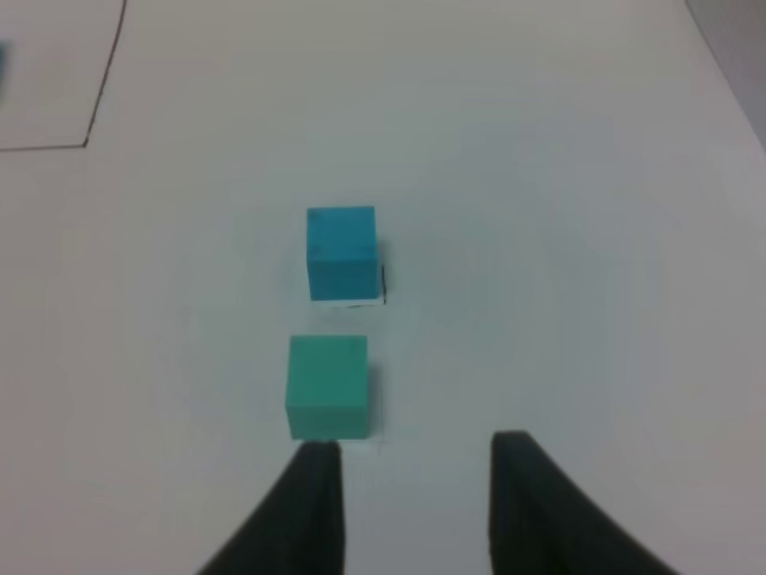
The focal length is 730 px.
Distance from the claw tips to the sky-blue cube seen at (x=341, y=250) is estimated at 0.297 metres.
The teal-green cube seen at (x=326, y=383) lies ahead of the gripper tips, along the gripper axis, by 0.218 metres.
